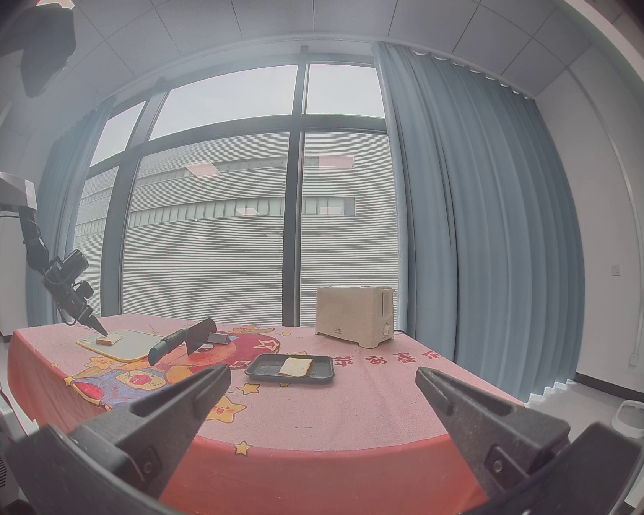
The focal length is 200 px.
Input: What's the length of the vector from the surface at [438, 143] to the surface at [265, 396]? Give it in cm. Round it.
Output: 134
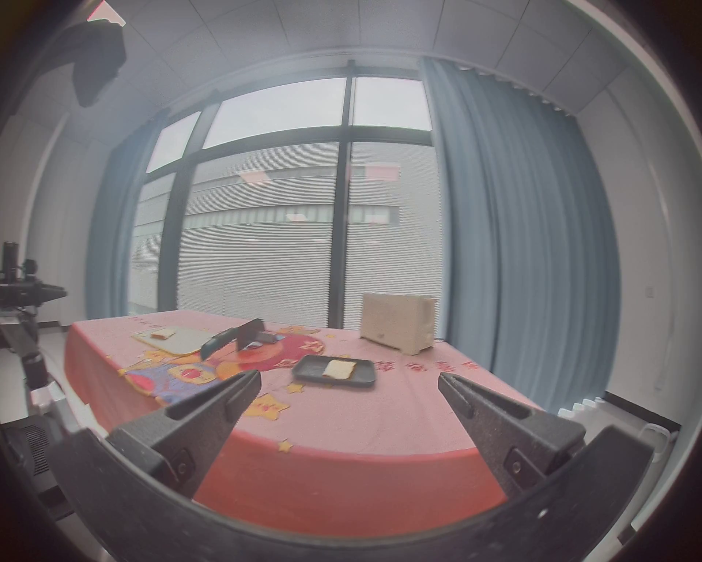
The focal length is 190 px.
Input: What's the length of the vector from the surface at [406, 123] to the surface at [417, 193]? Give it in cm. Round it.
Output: 57
